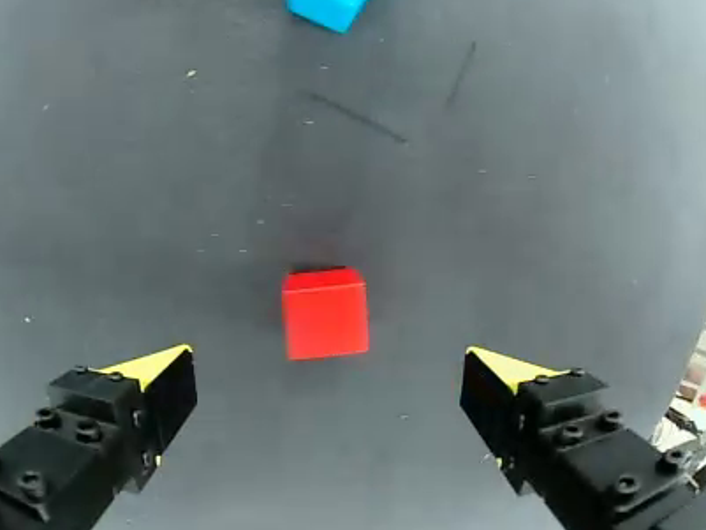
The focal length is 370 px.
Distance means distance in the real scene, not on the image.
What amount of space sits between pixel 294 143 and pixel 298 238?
43mm

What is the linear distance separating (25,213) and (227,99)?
134 mm

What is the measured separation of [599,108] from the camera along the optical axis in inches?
6.84

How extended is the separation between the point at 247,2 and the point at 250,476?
0.836 ft

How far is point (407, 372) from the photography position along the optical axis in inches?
7.24

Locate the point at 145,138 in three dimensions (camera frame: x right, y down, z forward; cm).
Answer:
(-9.8, -5.8, 14.8)

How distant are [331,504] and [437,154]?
20.9 centimetres

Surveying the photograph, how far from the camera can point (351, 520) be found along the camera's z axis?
20.0cm

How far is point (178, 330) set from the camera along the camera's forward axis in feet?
0.55

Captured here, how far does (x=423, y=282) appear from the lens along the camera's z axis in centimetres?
17.6

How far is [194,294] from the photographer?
164 mm

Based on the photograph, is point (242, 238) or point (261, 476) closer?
point (242, 238)

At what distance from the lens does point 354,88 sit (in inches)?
6.15

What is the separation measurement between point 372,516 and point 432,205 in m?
0.20

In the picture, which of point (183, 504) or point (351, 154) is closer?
point (351, 154)

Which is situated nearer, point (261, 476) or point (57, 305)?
point (57, 305)

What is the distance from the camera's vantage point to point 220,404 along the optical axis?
17.5cm

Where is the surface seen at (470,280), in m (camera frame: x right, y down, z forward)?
(0.059, 0.009, 0.180)

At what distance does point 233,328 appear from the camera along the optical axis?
0.17 m

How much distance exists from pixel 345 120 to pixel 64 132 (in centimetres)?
14.8

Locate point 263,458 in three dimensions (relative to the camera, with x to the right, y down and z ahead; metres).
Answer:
(-0.047, 0.110, 0.184)
